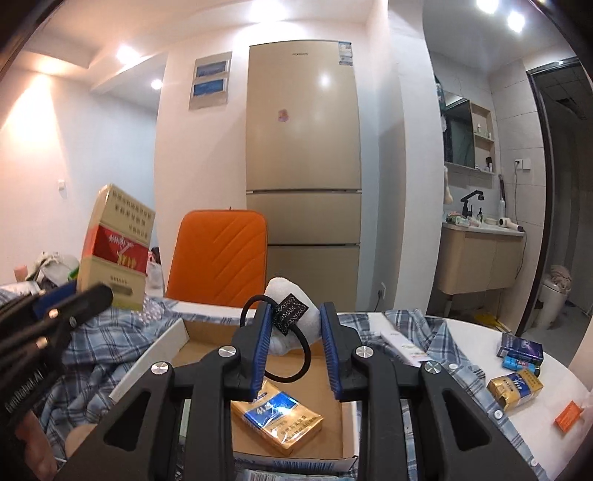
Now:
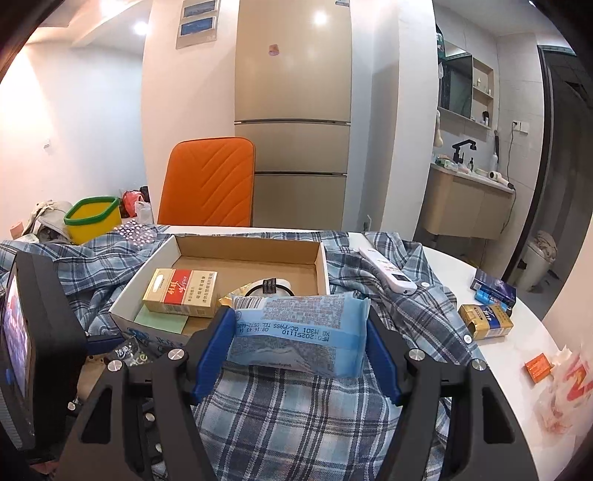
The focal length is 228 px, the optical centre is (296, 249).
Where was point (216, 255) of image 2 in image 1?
[228, 343]
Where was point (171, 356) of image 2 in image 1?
on the gripper
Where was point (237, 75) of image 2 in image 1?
[248, 142]
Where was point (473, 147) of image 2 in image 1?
[480, 197]
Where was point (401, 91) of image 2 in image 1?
[409, 152]
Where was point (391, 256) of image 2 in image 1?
[415, 337]
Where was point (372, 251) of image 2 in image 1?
[395, 334]
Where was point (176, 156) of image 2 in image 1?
[186, 226]
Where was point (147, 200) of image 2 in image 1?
[158, 261]
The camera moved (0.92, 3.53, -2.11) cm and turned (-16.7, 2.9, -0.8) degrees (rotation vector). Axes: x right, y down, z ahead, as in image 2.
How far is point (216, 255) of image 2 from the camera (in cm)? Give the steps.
Match in image 1: (228, 343)
Lens distortion: too large to triangulate
Estimated depth ≈ 34.8 cm
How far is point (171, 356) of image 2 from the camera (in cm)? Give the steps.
Match in image 1: it moves with the camera, so can't triangulate
Estimated depth ≈ 6.8 cm
